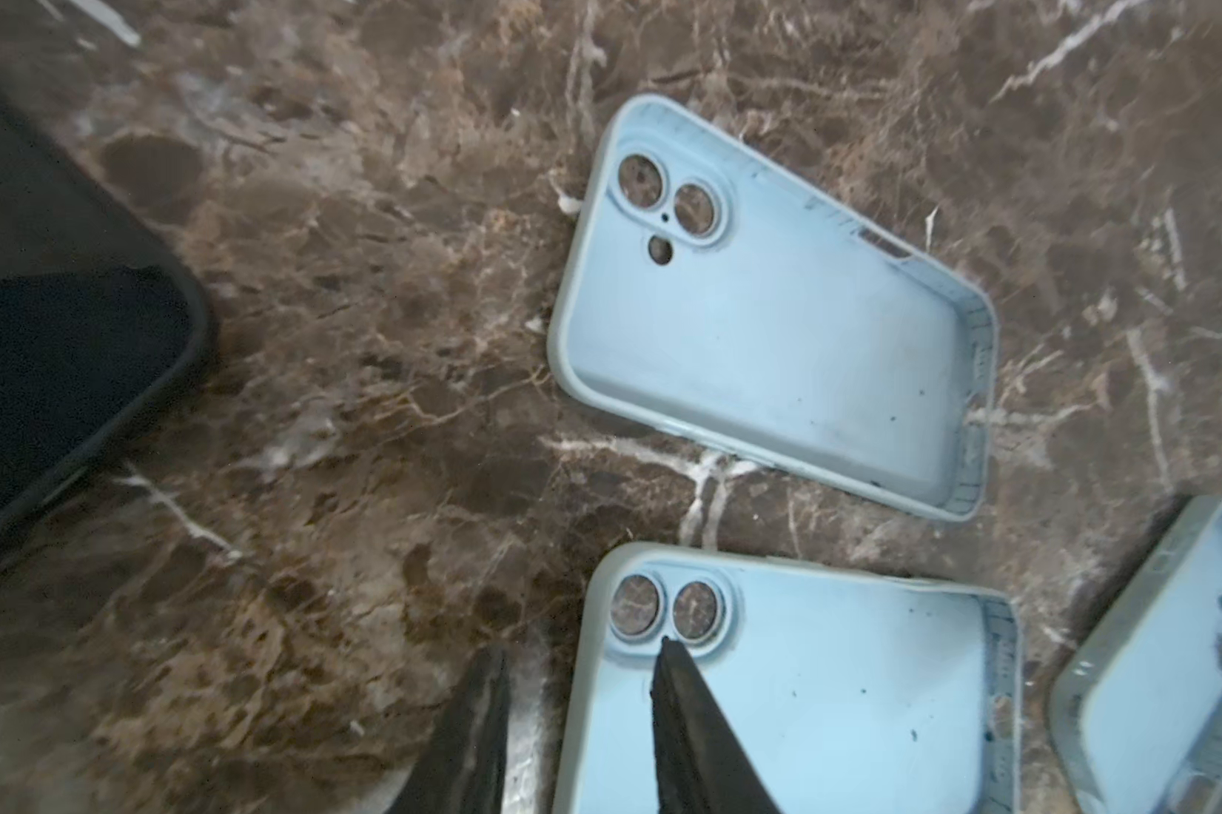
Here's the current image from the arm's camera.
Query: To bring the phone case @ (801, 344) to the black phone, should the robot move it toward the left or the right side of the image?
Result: left
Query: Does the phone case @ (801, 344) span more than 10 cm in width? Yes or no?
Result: no
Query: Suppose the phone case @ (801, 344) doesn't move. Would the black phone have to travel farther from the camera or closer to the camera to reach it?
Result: farther
